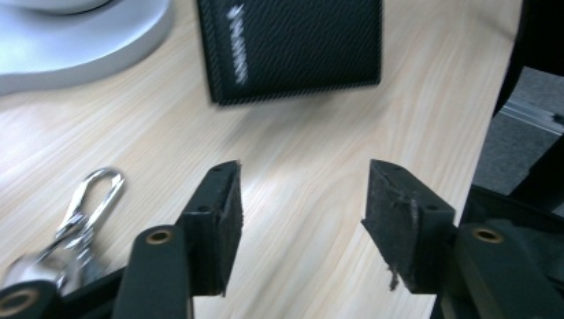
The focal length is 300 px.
Point (115, 62) appears at a camera distance of 8.5 inches.
In camera coordinates, point (184, 41) has a depth of 9.6 inches.
Point (51, 14) sits deeper in the scene than point (154, 169), by 2.0 inches.
